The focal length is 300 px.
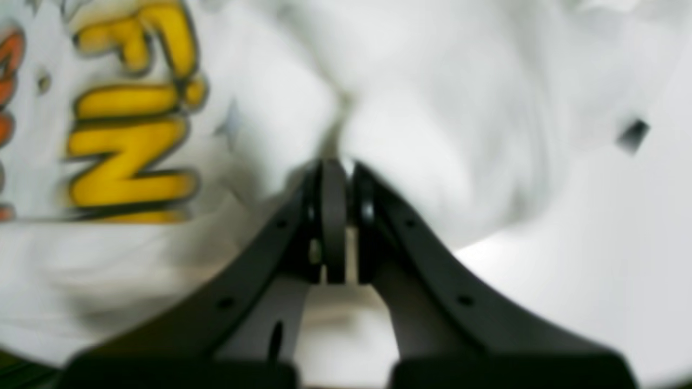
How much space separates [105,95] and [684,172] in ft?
0.83

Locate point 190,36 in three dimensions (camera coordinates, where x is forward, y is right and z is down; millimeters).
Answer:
(124, -66, -67)

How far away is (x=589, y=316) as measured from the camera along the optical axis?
5.04 inches

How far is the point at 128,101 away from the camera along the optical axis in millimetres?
128

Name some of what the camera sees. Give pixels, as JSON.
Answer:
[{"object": "white cloth", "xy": [433, 81]}]

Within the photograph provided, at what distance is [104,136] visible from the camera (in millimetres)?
128

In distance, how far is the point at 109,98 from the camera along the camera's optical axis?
0.420 ft

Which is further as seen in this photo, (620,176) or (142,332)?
(620,176)

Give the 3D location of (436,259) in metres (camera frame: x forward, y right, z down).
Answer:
(0.069, 0.021, 0.015)

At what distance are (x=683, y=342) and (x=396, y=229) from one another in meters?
0.14

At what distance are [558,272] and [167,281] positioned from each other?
0.565 ft

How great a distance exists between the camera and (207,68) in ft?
0.41

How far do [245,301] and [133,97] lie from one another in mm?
119

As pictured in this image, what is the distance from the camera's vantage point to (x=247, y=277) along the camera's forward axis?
0.214 feet

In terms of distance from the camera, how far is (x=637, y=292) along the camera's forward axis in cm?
12.6

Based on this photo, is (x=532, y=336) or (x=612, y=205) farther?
(x=612, y=205)

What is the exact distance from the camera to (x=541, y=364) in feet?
0.14
